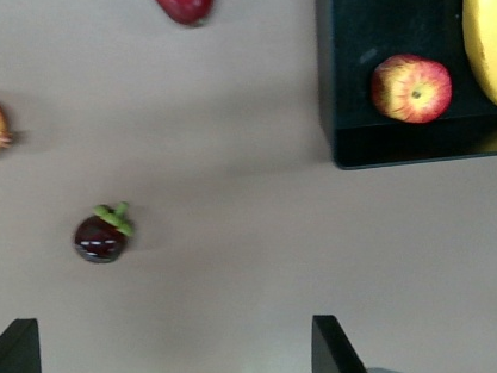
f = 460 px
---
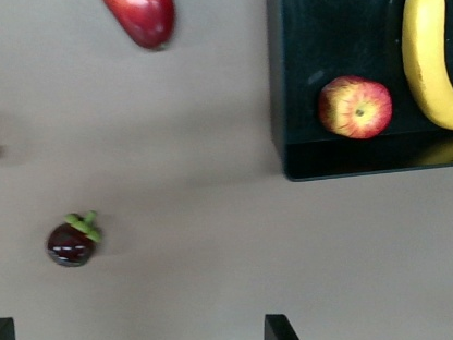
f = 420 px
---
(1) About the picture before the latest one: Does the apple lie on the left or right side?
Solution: right
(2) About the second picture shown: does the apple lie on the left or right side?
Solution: right
